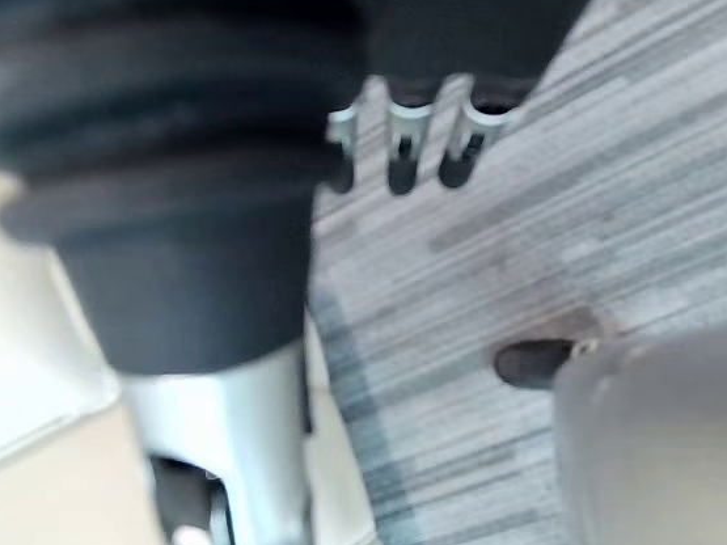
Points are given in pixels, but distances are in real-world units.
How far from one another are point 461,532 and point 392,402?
0.19 metres

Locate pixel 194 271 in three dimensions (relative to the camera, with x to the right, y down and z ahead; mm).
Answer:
(-21, 0, 48)

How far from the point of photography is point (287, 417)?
0.06 metres

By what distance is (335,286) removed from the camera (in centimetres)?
66.2

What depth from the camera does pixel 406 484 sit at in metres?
0.57

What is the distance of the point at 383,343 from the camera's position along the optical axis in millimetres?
616

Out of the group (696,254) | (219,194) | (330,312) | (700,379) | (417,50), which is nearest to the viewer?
(219,194)

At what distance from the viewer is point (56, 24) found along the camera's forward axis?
0.120ft

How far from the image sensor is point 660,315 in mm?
499

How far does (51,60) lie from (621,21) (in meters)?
0.75

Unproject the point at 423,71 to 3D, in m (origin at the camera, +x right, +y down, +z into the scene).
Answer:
(0.012, -0.041, 0.081)

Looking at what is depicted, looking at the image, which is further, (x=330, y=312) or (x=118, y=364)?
(x=330, y=312)

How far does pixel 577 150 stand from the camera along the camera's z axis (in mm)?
568

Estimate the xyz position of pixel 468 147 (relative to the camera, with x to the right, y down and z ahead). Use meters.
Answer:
(0.041, -0.049, 0.157)

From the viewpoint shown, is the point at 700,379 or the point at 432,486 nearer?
the point at 700,379

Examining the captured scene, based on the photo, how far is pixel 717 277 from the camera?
1.601ft

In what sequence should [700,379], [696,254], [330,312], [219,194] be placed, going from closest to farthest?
1. [219,194]
2. [700,379]
3. [696,254]
4. [330,312]

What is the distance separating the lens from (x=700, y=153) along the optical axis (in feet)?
1.70

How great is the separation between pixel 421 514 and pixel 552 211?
0.46 metres

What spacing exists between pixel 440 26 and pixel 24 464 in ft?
1.35

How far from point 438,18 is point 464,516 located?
0.61 meters

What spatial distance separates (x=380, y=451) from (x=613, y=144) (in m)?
0.54

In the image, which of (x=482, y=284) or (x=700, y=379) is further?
(x=482, y=284)
